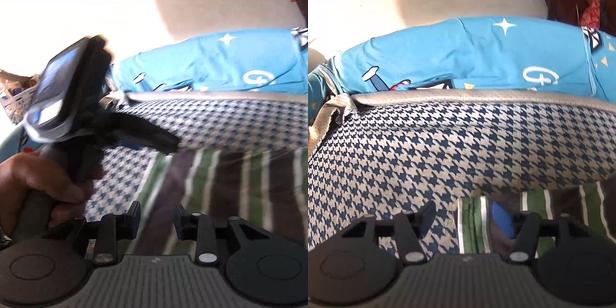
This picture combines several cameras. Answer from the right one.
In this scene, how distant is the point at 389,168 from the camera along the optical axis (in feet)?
0.851

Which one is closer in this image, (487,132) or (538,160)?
(538,160)

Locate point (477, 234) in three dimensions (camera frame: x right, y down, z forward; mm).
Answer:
(17, 84, 171)

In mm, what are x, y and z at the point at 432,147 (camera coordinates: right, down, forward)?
(-46, -10, 275)

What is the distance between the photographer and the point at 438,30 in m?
0.317

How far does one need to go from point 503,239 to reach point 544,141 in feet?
0.535

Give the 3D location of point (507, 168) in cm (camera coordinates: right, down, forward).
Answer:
(6.1, 1.9, 23.5)

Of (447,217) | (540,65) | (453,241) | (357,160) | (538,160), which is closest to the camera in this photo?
(453,241)

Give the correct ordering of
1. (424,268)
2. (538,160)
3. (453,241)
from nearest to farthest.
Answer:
(424,268)
(453,241)
(538,160)

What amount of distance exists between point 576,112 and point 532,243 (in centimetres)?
32.1

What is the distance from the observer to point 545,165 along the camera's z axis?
0.748 ft

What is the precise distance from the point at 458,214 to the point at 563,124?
0.237m

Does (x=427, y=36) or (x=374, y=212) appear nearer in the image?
(x=374, y=212)

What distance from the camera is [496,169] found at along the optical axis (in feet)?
0.773

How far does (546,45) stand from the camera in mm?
286

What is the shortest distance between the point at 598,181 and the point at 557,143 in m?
0.091

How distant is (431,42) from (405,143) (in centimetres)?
23.6

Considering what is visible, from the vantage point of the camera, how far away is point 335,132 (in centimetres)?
35.8

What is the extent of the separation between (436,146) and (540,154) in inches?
6.32

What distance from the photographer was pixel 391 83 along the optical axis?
395 mm

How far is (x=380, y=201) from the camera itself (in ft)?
0.724

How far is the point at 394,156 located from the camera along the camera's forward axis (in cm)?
27.2
